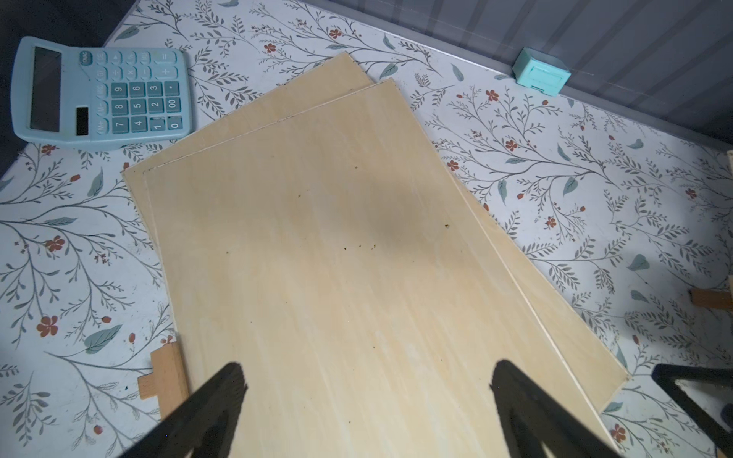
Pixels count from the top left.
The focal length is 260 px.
Q: Estimate the distance between the camera and the surface at column 68, row 249.
A: Approximately 26.1cm
Q: The top board at column 336, row 258: more than 43cm from the lens or not? (yes/no)
A: No
Q: If you measured straight from the top board at column 336, row 258 to the surface at column 262, row 259 with a ruler, what would you get?
A: Approximately 7.0cm
Q: Distance of the surface at column 262, row 259 from the lens?
A: Approximately 24.2cm
Q: is the camera less than 30cm away from the surface at column 328, row 237
(yes/no)
A: Yes
Q: Could you estimate how far the surface at column 543, row 304 is from the camera?
A: Approximately 23.8cm
Q: I want to know how far the surface at column 669, row 116 is from the camera.
A: Approximately 38.9cm
Q: If I'm looking through this camera, how far away is the surface at column 360, row 217?
A: Approximately 25.8cm
